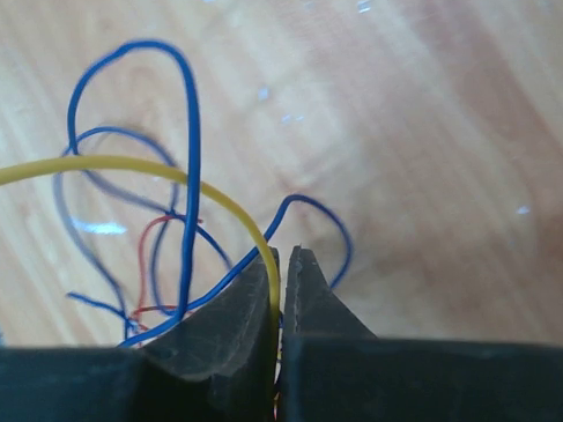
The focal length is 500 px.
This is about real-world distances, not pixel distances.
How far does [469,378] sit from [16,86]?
0.226 metres

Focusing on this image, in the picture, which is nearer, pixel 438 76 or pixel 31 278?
pixel 438 76

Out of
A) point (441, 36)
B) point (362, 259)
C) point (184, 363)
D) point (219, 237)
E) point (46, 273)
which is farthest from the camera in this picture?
point (46, 273)

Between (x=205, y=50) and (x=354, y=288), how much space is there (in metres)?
0.090

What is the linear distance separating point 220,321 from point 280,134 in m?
0.080

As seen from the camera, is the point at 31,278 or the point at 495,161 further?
the point at 31,278

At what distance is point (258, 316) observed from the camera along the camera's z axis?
0.309 ft

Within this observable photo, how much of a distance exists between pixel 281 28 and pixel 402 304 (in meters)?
0.091

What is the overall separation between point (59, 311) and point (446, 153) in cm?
19.3

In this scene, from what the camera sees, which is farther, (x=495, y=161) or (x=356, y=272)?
(x=356, y=272)

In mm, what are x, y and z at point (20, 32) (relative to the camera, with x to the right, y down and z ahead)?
(-105, -72, 200)

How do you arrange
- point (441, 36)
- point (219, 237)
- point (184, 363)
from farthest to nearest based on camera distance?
point (219, 237) → point (441, 36) → point (184, 363)

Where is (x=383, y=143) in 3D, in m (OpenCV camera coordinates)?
(0.029, -0.019, 0.140)

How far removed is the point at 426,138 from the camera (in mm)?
134

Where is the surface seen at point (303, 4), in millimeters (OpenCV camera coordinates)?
(6, -59, 141)

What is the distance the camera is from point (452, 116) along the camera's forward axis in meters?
0.129

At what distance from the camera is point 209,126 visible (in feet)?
0.550

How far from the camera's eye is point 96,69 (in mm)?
186

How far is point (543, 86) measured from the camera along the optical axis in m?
0.117

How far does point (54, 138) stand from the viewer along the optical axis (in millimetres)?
207

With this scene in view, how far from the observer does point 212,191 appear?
0.166 metres

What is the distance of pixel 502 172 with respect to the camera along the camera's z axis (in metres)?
0.127

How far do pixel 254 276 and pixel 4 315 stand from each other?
0.665ft
